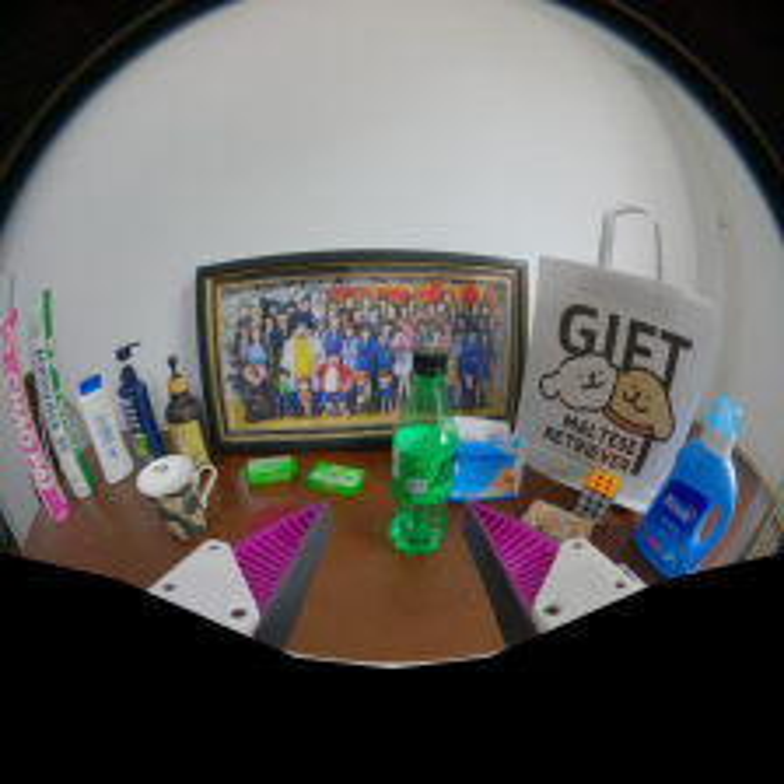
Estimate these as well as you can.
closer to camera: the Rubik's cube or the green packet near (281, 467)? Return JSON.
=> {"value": "Rubik's cube"}
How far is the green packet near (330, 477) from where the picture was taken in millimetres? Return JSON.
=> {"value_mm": 449}
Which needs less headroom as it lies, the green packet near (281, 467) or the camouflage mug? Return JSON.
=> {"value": "green packet"}
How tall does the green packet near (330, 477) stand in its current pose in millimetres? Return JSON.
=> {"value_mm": 24}
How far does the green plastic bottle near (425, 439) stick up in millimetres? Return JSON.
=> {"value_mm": 241}
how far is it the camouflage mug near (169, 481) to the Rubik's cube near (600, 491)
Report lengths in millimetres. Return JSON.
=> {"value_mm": 618}
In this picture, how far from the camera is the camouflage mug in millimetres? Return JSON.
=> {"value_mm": 341}
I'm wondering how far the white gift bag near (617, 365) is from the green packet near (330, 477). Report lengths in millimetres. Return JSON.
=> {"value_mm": 460}
